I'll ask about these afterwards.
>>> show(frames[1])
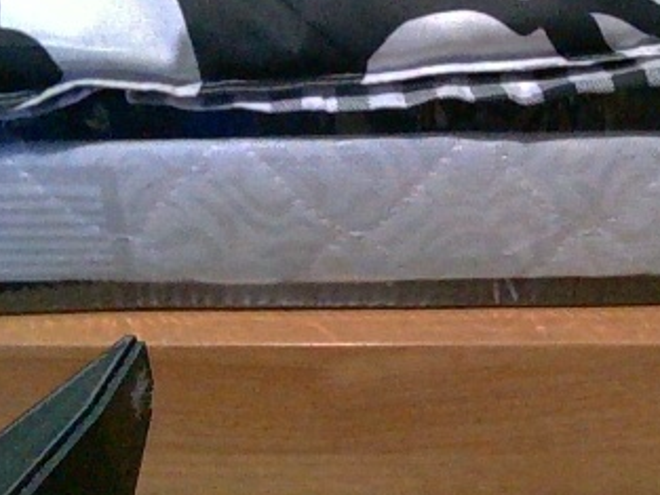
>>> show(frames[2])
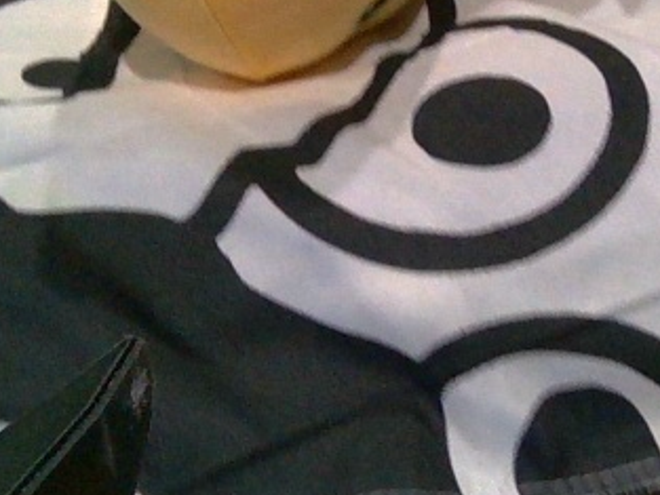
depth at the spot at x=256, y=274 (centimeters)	18.3
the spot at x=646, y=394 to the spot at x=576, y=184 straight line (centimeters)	4.8
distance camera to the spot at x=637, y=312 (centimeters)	17.3
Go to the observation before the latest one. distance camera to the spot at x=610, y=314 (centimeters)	25.4
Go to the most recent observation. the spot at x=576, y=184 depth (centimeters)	18.6
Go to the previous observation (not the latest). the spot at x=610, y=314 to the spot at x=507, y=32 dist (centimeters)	9.4
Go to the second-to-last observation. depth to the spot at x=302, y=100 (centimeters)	23.1
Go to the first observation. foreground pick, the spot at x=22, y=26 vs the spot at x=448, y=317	spot at x=22, y=26
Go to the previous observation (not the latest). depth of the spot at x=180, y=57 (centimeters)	22.6
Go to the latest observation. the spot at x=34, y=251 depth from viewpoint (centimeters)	19.1
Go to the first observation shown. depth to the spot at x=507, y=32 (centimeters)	22.1
